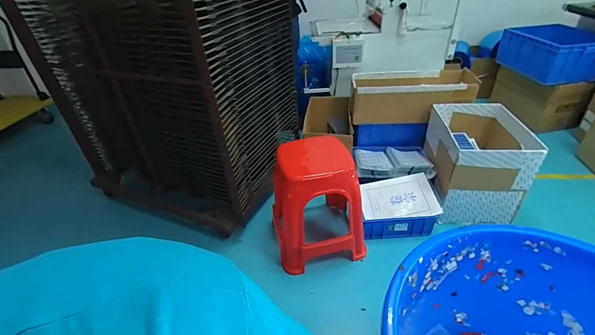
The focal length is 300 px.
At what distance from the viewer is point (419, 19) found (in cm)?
179.7

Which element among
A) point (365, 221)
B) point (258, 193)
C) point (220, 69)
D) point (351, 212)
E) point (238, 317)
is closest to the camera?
point (238, 317)

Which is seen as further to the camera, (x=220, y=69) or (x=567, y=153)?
(x=567, y=153)

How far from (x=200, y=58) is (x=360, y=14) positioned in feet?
4.30

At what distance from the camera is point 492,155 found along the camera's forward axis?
1158mm

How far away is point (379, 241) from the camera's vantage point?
134.0 cm

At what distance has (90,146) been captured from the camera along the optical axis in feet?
5.21

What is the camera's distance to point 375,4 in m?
1.87

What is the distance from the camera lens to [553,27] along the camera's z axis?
1750 millimetres

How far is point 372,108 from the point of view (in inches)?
59.39

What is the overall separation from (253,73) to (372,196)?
76.6cm

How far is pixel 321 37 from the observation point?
1633 mm

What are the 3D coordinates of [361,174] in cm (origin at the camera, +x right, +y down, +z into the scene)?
(31.2, 3.3, 145.8)

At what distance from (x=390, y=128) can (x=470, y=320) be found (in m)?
0.99

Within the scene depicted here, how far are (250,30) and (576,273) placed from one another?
3.814 feet

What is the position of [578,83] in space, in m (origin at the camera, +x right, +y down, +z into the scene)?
(1.582, -0.471, 1.687)

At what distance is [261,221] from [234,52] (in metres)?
0.81

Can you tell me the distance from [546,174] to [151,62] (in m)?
2.04

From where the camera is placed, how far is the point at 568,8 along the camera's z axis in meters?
1.75

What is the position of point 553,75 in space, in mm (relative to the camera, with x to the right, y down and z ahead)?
(1417, -511, 1661)

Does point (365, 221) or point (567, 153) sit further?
point (567, 153)

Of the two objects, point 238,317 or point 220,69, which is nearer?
point 238,317

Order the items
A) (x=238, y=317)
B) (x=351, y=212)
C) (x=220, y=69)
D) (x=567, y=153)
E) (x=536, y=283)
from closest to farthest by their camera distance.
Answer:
(x=238, y=317) → (x=536, y=283) → (x=220, y=69) → (x=351, y=212) → (x=567, y=153)
